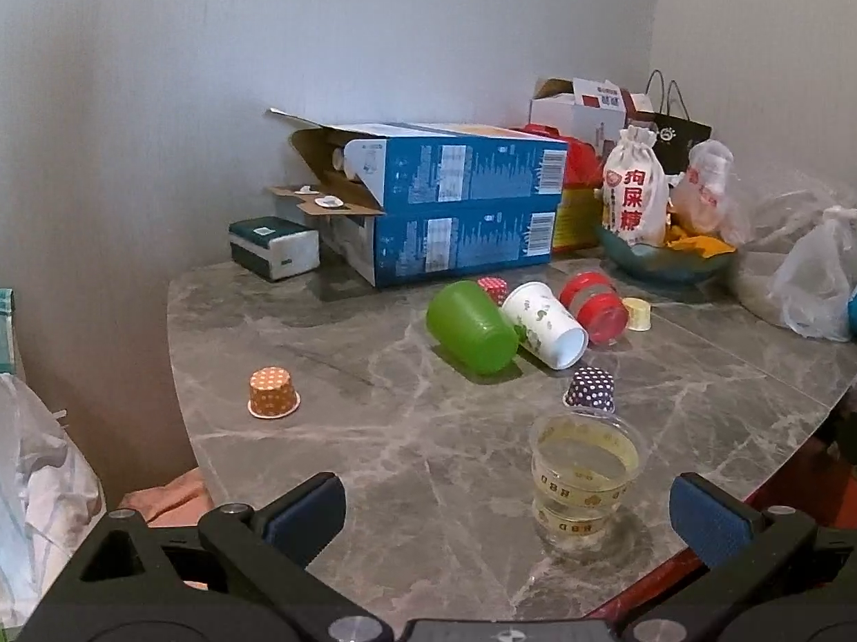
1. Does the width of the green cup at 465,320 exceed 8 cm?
no
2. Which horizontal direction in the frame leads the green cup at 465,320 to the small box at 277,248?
left
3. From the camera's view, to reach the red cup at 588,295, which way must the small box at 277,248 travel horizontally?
right
